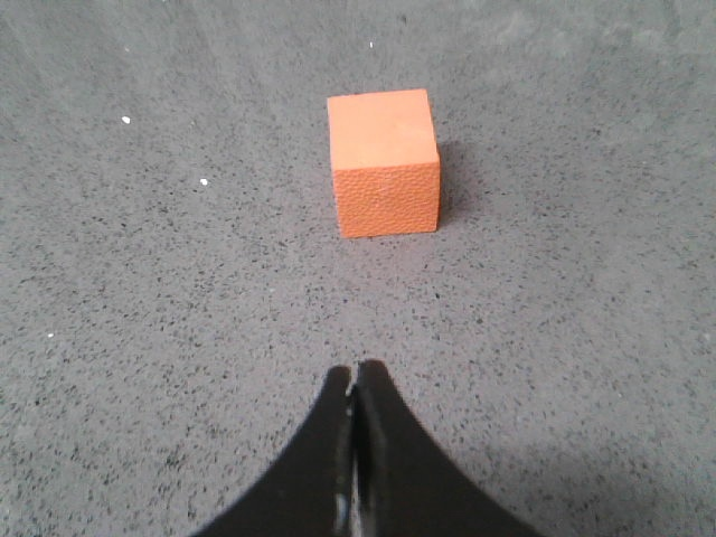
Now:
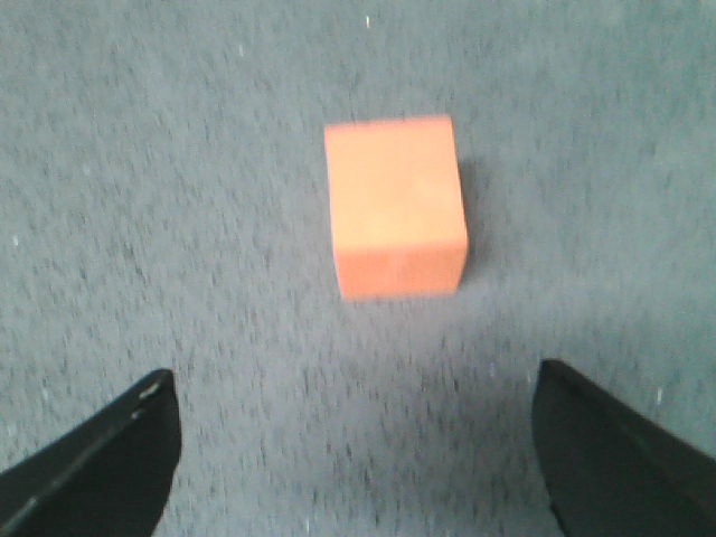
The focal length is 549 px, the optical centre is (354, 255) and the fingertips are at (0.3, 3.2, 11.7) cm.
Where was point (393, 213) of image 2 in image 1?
[380, 144]
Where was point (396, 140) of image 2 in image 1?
[383, 100]
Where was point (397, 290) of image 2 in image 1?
[387, 225]
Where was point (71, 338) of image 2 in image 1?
[110, 269]
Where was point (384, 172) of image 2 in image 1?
[373, 120]
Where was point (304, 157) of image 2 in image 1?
[312, 145]
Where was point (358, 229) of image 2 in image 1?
[352, 156]
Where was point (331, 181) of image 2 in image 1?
[331, 127]
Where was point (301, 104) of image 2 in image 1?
[310, 112]
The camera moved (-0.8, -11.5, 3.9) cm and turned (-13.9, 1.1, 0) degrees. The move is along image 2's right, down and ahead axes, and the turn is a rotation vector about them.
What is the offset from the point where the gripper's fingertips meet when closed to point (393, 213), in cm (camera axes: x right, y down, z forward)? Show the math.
Same point in image 1: (380, 144)
Lens distortion: small
Corrected for the turn = (380, 144) rotated by (13.9, -1.1, 0) degrees = (371, -5)
Parallax in y = -5 - 213 = -218 px
Pixels from centre = -5 - 255 = -260 px
Depth = (focal length · move down - pixels from centre · move ahead) / parallax = (549 · (-11.5) - (-260) · 3.9) / (-218) = (-6313.5 - (-1014)) / (-218) = -5299.5 / (-218) = 24.3 cm
Right of the camera = (x - centre x) · depth / focal length = (393 - 354) · 24.3 / 549 = 1.7 cm
Down from the camera = (y - centre y) · depth / focal length = (213 - 255) · 24.3 / 549 = -1.9 cm
Offset = (right, down, depth) - fingertips = (1.7, -1.9, 24.3) - (0.3, 3.2, 11.7) = (1.4, -5.1, 12.6) cm
Between the fingers? no
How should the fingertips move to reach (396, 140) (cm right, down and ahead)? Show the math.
Same point in image 1: (383, 100)
Lens distortion: small
Corrected for the turn = (383, 100) rotated by (13.9, -1.1, 0) degrees = (375, -57)
Parallax in y = -57 - 140 = -197 px
Pixels from centre = -57 - 255 = -312 px
Depth = (focal length · move down - pixels from centre · move ahead) / parallax = (549 · (-11.5) - (-312) · 3.9) / (-197) = (-6313.5 - (-1216.8)) / (-197) = -5096.7 / (-197) = 25.9 cm
Right of the camera = (x - centre x) · depth / focal length = (396 - 354) · 25.9 / 549 = 2.0 cm
Down from the camera = (y - centre y) · depth / focal length = (140 - 255) · 25.9 / 549 = -5.4 cm
Offset = (right, down, depth) - fingertips = (2.0, -5.4, 25.9) - (0.3, 3.2, 11.7) = (1.7, -8.6, 14.2) cm
Between the fingers? no
